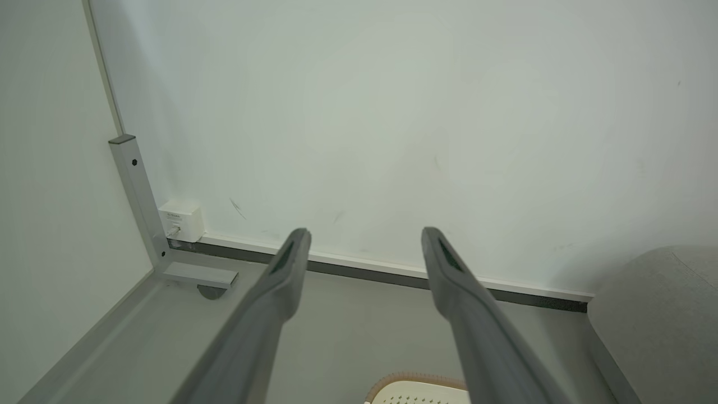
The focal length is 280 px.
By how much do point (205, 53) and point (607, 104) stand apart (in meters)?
0.803

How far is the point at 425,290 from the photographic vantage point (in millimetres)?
794

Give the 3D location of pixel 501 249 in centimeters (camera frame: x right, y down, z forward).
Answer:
(37.1, 9.3, 70.7)

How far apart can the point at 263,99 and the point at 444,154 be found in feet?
1.329

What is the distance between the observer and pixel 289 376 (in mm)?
549

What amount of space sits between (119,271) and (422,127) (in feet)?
2.261

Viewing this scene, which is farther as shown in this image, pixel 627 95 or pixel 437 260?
pixel 627 95

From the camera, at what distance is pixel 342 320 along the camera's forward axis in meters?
0.680

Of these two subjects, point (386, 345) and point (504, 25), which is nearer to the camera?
point (504, 25)

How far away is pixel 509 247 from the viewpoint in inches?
27.68

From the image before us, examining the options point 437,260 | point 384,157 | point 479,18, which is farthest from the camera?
point 384,157

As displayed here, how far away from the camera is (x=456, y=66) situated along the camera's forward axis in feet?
1.670

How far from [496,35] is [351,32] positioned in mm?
260

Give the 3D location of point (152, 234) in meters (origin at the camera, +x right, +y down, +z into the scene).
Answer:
(-0.456, 0.046, 0.593)

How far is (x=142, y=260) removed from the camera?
596 mm

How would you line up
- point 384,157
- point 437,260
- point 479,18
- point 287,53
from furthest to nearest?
point 384,157, point 287,53, point 479,18, point 437,260

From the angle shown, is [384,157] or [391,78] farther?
[384,157]

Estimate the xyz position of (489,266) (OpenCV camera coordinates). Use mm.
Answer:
(356, 145, 741)

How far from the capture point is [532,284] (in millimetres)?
759

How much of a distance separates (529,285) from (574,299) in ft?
0.448

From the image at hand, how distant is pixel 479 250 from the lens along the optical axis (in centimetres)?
71.6

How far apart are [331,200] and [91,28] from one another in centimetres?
52.6

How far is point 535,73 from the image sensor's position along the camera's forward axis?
50.0 centimetres
